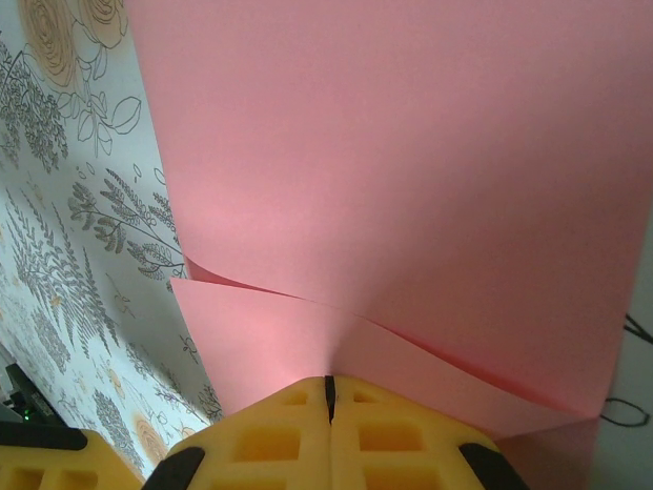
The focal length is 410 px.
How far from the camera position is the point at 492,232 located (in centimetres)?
5.9

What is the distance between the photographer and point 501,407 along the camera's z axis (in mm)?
67

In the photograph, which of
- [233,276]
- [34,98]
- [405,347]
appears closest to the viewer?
[405,347]

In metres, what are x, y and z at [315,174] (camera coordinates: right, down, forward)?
(-0.002, -0.013, 0.077)

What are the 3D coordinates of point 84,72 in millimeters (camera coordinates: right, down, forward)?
(-73, -52, 122)

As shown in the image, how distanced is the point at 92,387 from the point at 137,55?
0.227 metres

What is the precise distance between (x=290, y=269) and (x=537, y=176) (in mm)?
54

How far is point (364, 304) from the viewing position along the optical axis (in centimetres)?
8.0

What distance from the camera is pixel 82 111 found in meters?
0.132

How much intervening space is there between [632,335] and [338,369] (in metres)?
0.056

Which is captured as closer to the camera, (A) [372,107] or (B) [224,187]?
(A) [372,107]

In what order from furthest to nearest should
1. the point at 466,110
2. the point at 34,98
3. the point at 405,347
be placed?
1. the point at 34,98
2. the point at 405,347
3. the point at 466,110

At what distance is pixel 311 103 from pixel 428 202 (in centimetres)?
2.7

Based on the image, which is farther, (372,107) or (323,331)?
(323,331)

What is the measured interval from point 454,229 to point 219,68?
5.8cm

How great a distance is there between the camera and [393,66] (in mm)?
60

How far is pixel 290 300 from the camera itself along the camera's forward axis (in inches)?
3.69

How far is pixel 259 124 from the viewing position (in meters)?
0.082

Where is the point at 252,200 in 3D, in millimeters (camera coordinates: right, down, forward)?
(-16, -10, 91)

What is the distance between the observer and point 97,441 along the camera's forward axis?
0.393 feet

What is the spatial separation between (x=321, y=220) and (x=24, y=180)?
0.630 ft

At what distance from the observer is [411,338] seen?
75 millimetres

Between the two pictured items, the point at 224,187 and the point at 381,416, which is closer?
the point at 381,416
